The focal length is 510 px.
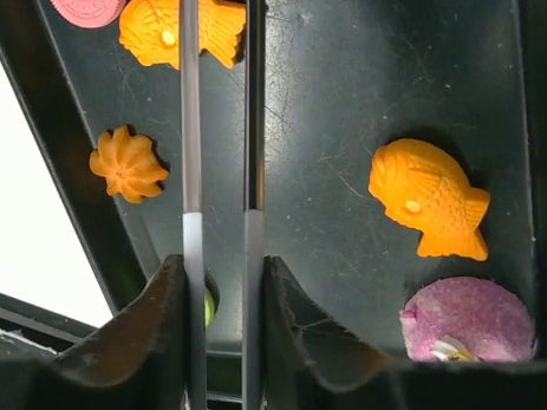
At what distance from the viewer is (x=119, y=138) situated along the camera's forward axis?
26.4 centimetres

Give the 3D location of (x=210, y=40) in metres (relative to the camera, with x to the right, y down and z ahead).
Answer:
(-0.027, -0.071, 0.218)

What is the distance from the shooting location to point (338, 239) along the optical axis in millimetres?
254

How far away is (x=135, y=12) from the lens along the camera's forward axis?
8.48 inches

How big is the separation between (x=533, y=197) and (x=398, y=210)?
0.171 feet

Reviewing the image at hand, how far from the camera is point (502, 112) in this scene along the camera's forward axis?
0.203m

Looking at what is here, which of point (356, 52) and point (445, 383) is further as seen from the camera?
point (356, 52)

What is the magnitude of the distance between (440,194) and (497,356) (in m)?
0.073

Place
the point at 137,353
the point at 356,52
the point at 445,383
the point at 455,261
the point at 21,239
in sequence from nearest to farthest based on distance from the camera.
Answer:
the point at 445,383, the point at 137,353, the point at 356,52, the point at 455,261, the point at 21,239

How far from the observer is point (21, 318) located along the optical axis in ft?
1.296

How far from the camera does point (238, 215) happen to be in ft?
0.878

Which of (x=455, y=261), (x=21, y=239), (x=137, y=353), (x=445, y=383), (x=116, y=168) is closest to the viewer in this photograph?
(x=445, y=383)

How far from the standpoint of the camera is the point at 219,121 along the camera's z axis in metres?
0.246

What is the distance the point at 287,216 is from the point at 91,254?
11.8 centimetres

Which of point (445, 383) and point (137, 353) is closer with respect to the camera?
point (445, 383)

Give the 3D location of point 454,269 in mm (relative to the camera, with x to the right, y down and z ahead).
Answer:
(82, 30, 240)

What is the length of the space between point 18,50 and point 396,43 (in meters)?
0.181

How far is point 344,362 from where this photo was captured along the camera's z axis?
0.075 meters

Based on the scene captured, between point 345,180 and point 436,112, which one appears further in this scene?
point 345,180

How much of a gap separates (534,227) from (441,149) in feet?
0.164

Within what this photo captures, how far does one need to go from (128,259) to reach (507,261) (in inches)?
8.05

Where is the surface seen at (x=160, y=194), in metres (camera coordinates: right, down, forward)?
(-0.063, -0.006, 0.279)

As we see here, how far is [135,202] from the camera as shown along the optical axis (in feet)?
0.918
